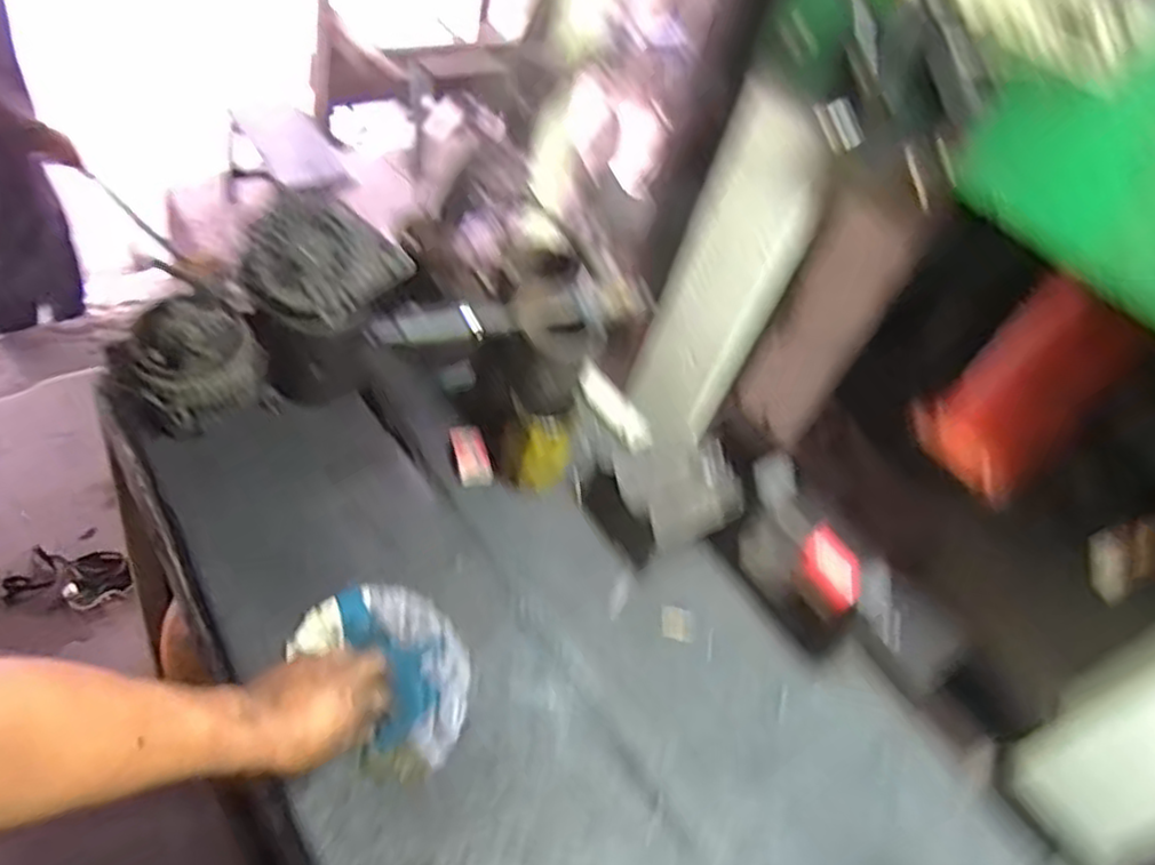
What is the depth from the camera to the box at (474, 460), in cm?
95.4
